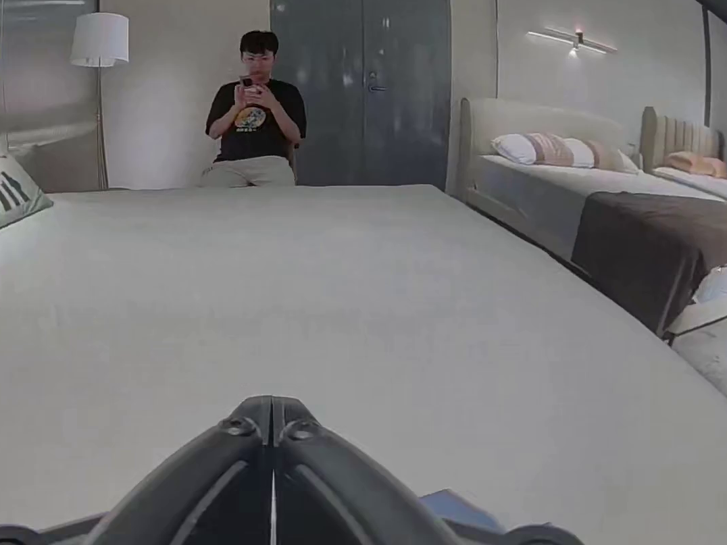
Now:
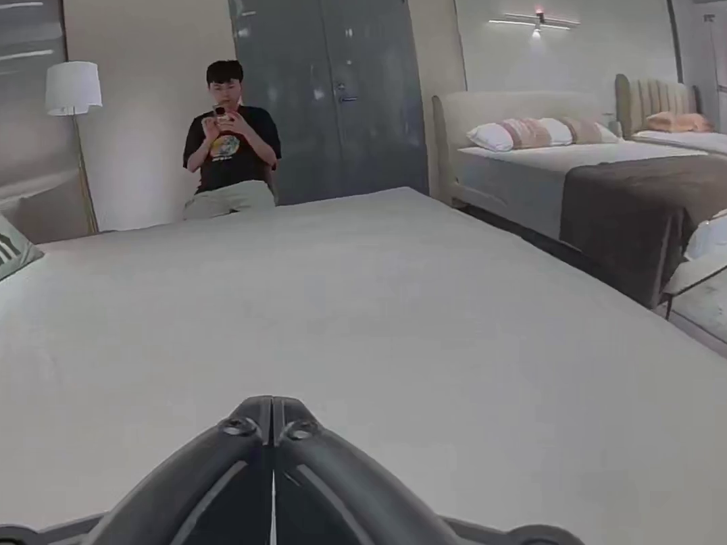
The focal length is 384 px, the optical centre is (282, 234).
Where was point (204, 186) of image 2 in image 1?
[224, 155]
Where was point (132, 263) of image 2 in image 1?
[145, 223]
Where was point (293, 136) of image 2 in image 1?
[318, 118]
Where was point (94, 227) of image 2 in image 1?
[105, 183]
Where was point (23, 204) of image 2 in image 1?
[37, 151]
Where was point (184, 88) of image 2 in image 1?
[213, 55]
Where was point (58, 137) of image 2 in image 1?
[79, 88]
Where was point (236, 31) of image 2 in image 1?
[274, 4]
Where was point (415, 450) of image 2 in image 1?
[443, 459]
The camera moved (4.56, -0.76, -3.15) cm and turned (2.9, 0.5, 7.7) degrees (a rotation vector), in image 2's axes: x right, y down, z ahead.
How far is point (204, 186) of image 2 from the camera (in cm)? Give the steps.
In image 1: (224, 155)
Lens distortion: small
With the camera's turn undone = (224, 155) rotated by (-2.9, -0.5, -7.7) degrees = (212, 184)
Shift in x = 212 − 204 = 8 px, too small to triangulate
Depth by eye ≈ 192.0 cm
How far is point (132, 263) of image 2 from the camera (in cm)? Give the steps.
In image 1: (145, 223)
Lens distortion: too large to triangulate
Depth by eye ≈ 104.0 cm
